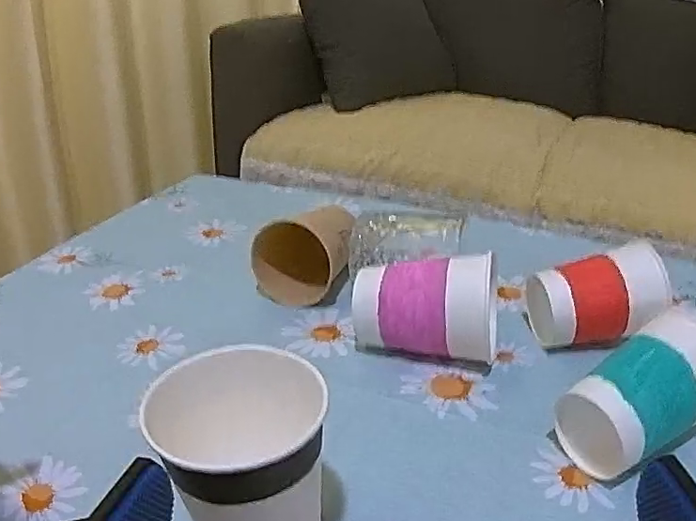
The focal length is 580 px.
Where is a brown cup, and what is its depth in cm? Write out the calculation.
Location: (300, 256)
Edges: (294, 217), (321, 300)
Apparent size = sqrt((321 - 294)^2 + (300 - 217)^2) = 87 px
Real size: about 7.1 cm
Distance = focal length * real size / apparent size = 580 * 7.1 / 87 = 47.3 cm
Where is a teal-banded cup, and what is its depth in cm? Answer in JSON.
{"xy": [665, 379], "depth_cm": 28.5}
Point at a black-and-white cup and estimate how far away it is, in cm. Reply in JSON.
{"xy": [231, 421], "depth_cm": 23.5}
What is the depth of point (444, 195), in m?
0.93
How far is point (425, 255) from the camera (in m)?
0.41
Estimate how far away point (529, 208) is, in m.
0.88
